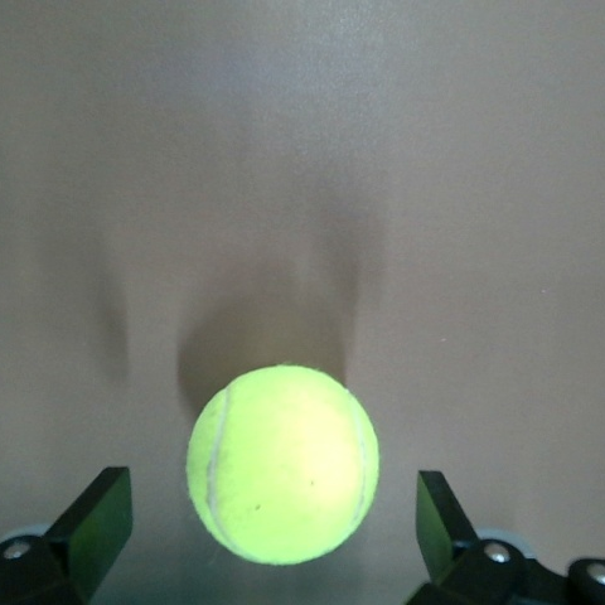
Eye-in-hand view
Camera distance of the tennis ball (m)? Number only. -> 0.142
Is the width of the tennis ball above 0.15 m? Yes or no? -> no
